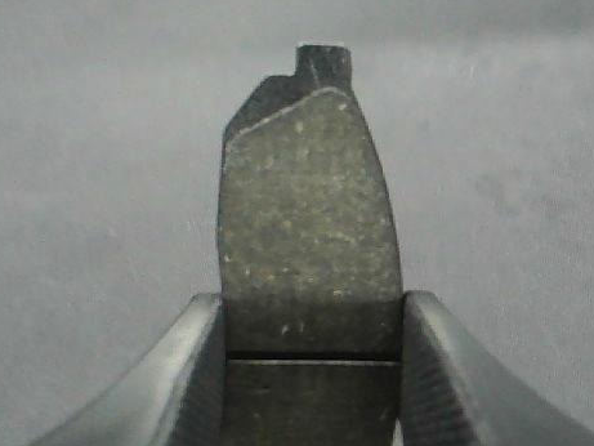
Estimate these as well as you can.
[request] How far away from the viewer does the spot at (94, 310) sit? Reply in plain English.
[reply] I'd say 42.1 cm.
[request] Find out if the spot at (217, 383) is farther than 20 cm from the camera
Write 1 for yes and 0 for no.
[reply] 0
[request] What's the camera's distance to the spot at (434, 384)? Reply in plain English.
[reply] Close to 9.7 cm.
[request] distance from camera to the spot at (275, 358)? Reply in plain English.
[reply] 12.3 cm, roughly.
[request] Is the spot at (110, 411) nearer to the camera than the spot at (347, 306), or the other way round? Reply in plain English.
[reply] The closer one is the spot at (110, 411).
